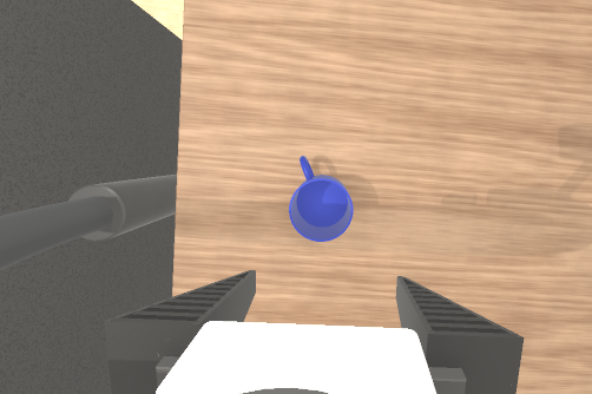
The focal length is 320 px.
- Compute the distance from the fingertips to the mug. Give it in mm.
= 359
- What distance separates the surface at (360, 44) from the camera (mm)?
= 525
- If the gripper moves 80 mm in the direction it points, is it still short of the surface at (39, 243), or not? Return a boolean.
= True
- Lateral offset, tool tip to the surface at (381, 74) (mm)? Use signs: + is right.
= 65
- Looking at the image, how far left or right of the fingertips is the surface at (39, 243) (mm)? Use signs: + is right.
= -336
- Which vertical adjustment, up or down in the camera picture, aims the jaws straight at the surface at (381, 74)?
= up
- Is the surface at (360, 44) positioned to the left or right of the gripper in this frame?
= right
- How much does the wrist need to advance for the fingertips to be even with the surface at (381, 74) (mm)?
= 385
